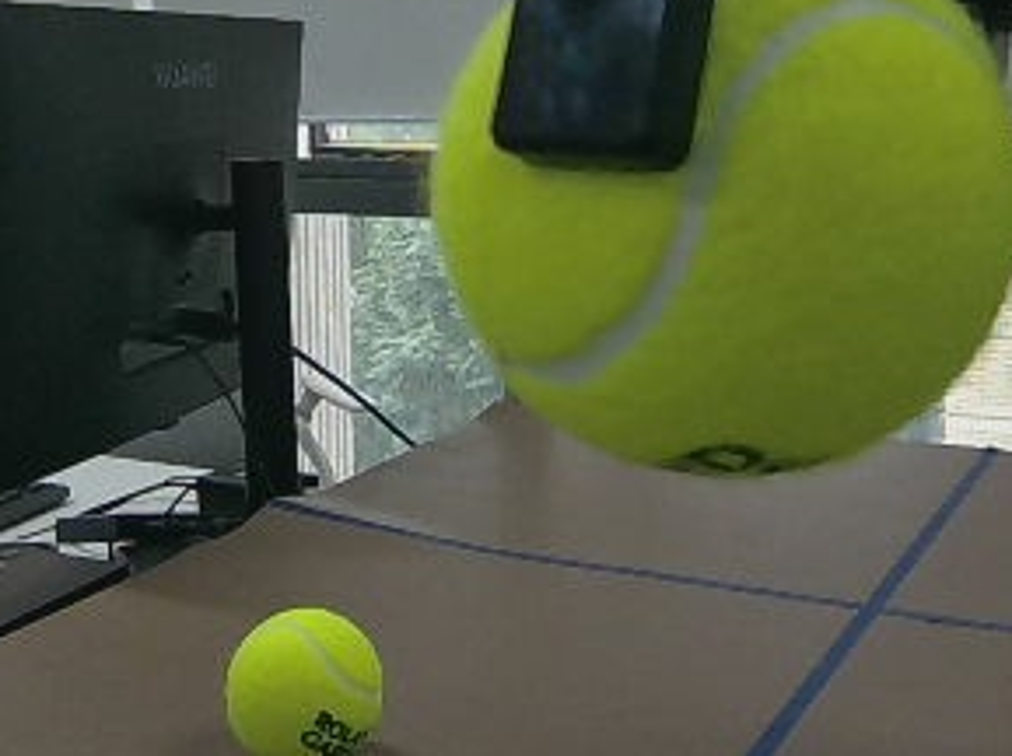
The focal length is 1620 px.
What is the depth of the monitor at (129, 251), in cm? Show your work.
Real size ≈ 31.7 cm
Edges: (123, 441), (138, 11)
Size in the image = √((138 - 123)² + (441 - 11)²) = 430 px
Distance = focal length · real size / size in the image = 1620 · 31.7 / 430 = 119.4 cm
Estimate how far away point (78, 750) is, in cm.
73.2
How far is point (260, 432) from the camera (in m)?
1.24
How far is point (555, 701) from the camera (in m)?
0.78
